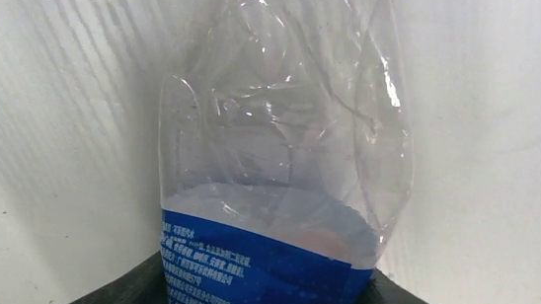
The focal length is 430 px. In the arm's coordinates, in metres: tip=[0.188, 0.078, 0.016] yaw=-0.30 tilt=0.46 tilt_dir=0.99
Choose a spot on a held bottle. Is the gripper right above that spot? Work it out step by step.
Held bottle: pixel (285, 132)
Where the gripper would land: (262, 254)
Offset right in the image ≈ 0.009 m
Offset up in the image ≈ 0.042 m
Image right, in the arm's axes = (cos(yaw), sin(yaw)) = (cos(-0.30), sin(-0.30)) = (0.955, -0.296)
Image up, in the arm's axes = (-sin(yaw), cos(yaw)) = (0.296, 0.955)
Move = offset right × image right + offset up × image up = 0.009 × (0.955, -0.296) + 0.042 × (0.296, 0.955) = (0.021, 0.037) m
Target = tip + move = (0.188, 0.078) + (0.021, 0.037) = (0.209, 0.115) m
Distance to move = √(0.021² + 0.037²) = 0.043 m
Lined up (within 0.02 m)? 0.043 ≥ 0.02, so no
